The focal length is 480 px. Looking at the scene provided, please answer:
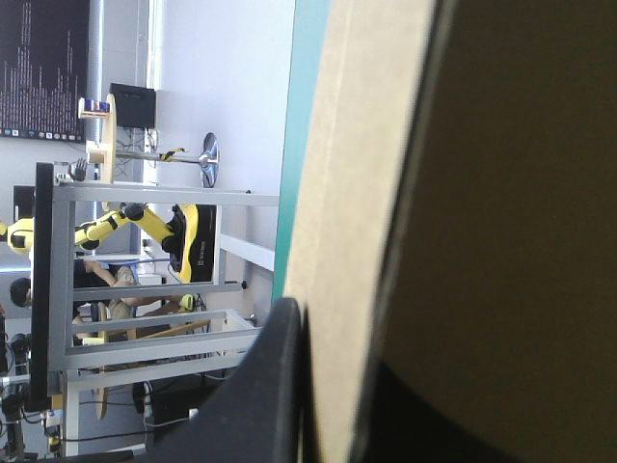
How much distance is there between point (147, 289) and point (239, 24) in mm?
1479

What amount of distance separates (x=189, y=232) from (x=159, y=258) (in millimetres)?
1074

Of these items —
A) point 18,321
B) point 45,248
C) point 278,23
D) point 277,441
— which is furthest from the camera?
point 18,321

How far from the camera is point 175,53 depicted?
11.634 ft

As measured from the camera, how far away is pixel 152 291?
2374 mm

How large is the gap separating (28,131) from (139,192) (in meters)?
3.109

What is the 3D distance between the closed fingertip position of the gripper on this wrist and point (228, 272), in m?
2.619

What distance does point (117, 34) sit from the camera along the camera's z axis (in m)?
4.098

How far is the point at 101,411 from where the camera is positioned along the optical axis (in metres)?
2.697

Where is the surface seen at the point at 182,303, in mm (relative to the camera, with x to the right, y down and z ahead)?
(-777, 611, 3050)

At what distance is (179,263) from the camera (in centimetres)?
262.5

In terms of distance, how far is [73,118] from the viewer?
4.103 m

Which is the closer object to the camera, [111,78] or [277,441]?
[277,441]

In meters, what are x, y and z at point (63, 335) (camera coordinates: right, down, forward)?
(-0.660, 0.349, 1.317)

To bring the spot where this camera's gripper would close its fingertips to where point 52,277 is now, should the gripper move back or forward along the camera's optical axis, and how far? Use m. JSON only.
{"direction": "forward", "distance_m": 1.150}

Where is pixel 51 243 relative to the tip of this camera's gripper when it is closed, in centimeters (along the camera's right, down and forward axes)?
(-65.5, 6.1, 112.4)

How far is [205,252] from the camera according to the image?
102.40 inches

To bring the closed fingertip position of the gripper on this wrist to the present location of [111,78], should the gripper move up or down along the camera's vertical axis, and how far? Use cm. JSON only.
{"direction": "up", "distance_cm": 114.3}

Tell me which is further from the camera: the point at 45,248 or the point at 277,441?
the point at 45,248

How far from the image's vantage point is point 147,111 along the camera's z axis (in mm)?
4145

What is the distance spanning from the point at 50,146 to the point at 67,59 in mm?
736

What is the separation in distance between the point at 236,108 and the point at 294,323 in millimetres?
2632

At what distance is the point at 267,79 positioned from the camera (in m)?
2.329

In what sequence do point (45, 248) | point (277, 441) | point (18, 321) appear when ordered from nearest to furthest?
point (277, 441)
point (45, 248)
point (18, 321)

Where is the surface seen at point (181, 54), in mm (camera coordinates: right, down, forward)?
(-879, -1100, 3435)

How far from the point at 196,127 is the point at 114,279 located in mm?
1224

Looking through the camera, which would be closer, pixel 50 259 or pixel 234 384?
pixel 234 384
